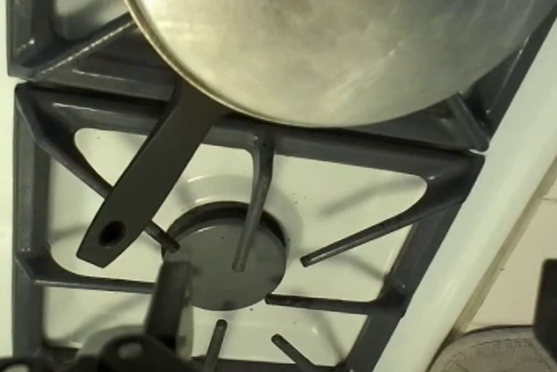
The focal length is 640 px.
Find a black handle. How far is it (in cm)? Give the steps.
Location: (151, 174)
Edge pixels: (127, 166), (168, 193)
Size in the image = sqrt((168 - 127)**2 + (193 - 166)**2) = 49 px
Physical size ~ 2.1 cm
Depth = focal length * physical size / size in the image = 640 * 2.1 / 49 = 27.4 cm
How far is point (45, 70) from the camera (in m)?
0.298
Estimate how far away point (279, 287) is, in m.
0.437
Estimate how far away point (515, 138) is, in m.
0.374
